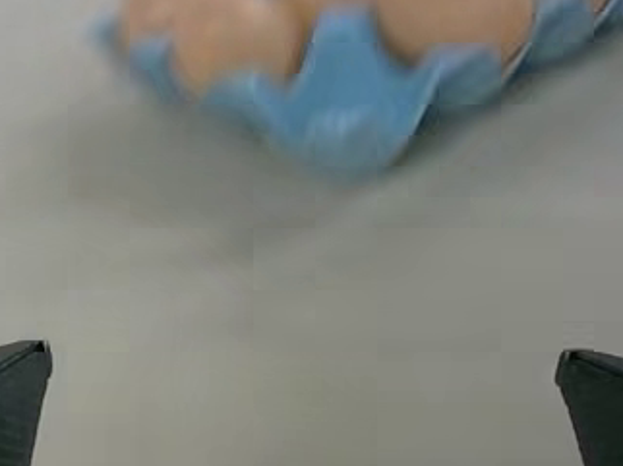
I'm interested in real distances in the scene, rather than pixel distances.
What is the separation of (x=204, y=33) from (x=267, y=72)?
0.073 feet

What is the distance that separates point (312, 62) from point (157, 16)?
0.057m

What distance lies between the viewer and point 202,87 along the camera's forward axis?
0.781 ft

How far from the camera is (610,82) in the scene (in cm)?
28.5

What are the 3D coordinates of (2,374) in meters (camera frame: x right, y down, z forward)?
(-0.034, 0.016, 0.081)

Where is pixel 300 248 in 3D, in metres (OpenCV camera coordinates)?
(-0.003, 0.005, 0.221)

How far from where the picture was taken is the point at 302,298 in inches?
7.89

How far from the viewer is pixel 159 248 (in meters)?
0.229

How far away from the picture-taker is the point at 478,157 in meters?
0.252

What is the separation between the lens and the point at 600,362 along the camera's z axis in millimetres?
97

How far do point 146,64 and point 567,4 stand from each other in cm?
13.6

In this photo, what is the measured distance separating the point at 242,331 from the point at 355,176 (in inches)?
3.13

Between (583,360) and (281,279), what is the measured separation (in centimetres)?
11.7

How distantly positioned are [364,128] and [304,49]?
0.135 ft

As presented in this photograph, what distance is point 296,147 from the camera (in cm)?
23.0

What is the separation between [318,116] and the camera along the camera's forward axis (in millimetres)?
232

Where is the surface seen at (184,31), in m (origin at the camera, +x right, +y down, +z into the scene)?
(-0.039, -0.061, 0.238)

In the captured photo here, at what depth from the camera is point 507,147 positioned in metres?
0.255
